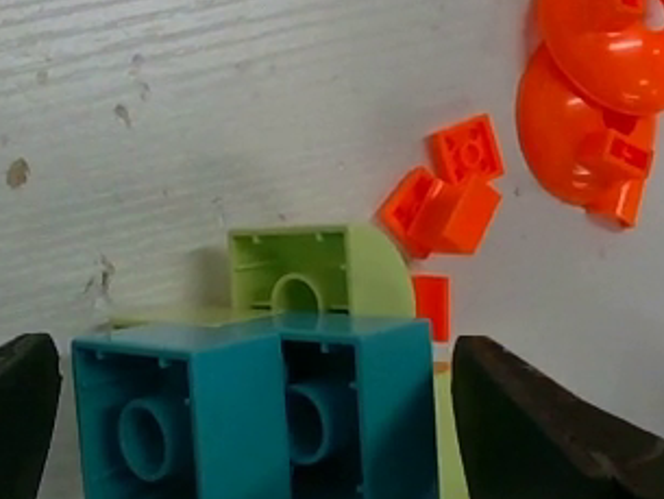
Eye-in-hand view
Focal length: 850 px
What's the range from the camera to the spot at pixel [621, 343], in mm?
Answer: Roughly 240 mm
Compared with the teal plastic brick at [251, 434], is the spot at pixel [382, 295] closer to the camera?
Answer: No
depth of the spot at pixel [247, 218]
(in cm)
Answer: Roughly 18.7 cm
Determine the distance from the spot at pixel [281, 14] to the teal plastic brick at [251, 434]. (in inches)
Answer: Roughly 4.0 in
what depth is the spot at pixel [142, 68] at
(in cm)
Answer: Roughly 17.5 cm
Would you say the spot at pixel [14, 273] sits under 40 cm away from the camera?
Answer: Yes
